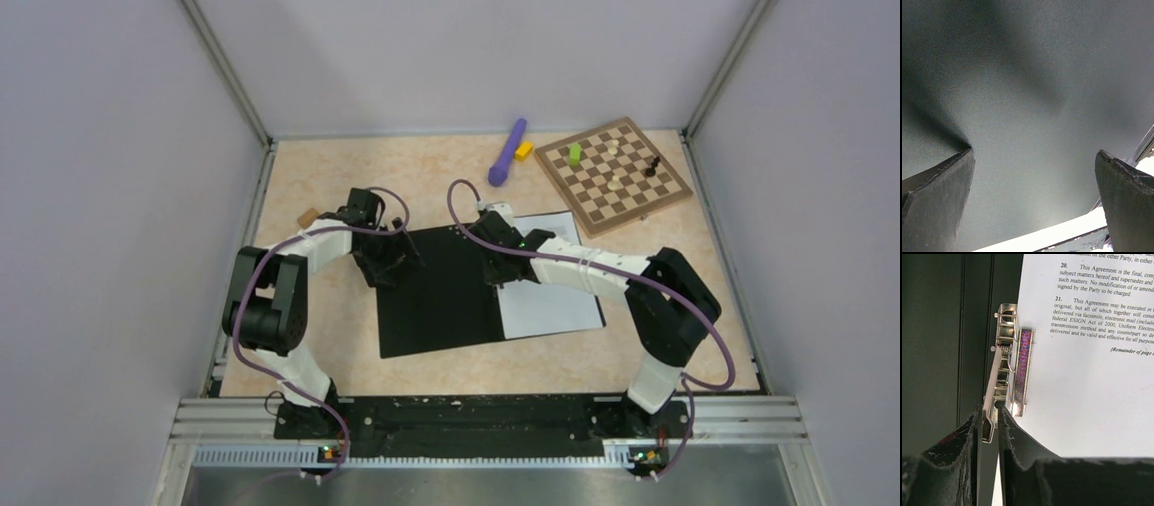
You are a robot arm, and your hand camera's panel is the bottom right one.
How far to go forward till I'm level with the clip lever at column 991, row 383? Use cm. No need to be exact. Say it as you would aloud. three centimetres
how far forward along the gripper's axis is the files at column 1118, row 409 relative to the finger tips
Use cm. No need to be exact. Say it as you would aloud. two centimetres
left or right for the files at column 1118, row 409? right
